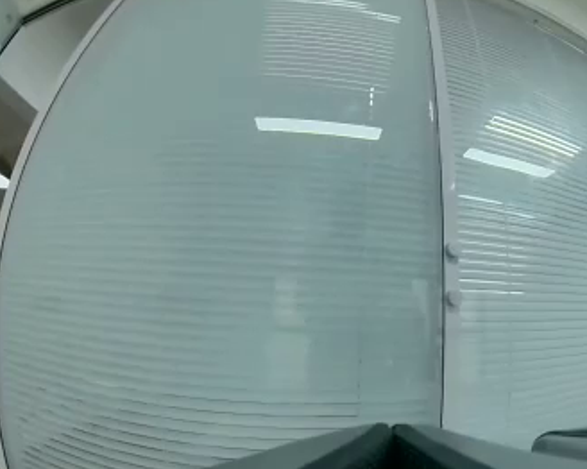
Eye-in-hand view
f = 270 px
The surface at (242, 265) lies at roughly 49.3 cm from the camera.
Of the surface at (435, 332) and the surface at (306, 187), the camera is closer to the surface at (435, 332).
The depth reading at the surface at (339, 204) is 50.7 cm.
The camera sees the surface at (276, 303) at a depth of 46.5 cm.
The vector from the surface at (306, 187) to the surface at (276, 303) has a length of 22.2 cm.
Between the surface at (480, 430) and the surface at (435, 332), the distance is 23.0 cm.
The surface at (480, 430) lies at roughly 33.8 cm from the camera.
